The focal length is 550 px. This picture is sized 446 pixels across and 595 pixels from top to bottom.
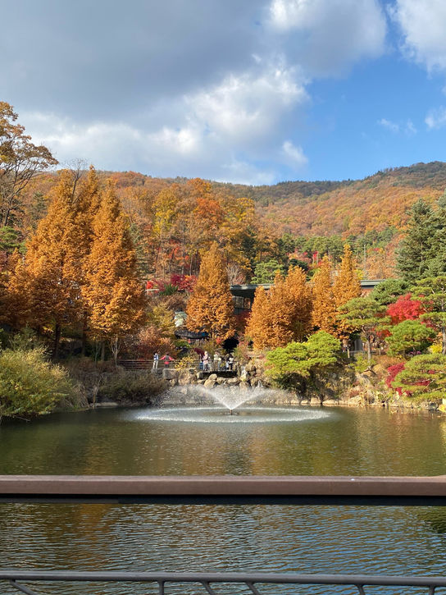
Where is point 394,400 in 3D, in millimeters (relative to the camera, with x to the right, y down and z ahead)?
(7029, 4186, 22462)

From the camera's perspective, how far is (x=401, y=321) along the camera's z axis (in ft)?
83.6

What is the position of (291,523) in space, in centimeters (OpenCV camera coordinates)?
(93, 304, 750)

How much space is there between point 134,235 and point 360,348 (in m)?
18.3

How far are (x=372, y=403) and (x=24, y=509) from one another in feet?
57.9

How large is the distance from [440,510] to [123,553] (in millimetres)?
4770

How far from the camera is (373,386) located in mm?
23831

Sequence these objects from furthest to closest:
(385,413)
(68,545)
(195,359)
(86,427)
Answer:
(195,359) > (385,413) > (86,427) > (68,545)

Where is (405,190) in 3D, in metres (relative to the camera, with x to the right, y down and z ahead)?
(20.64, -12.06, 61.23)

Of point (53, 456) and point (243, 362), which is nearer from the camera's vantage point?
point (53, 456)

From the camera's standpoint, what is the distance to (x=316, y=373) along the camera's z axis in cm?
2516

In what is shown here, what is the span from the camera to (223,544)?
6760 millimetres

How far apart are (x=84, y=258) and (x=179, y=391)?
7.56 metres

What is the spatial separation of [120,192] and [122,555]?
48.5 m

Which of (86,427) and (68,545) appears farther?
(86,427)

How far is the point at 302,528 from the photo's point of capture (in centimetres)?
730

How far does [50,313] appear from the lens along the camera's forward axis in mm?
22547

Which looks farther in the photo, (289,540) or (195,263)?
(195,263)

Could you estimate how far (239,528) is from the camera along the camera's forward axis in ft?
24.3

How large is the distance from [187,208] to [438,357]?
31.1m

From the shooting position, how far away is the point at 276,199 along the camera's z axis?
76.0 metres

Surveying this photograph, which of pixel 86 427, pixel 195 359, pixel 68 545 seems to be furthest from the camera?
pixel 195 359

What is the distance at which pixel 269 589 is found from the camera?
5.68 meters
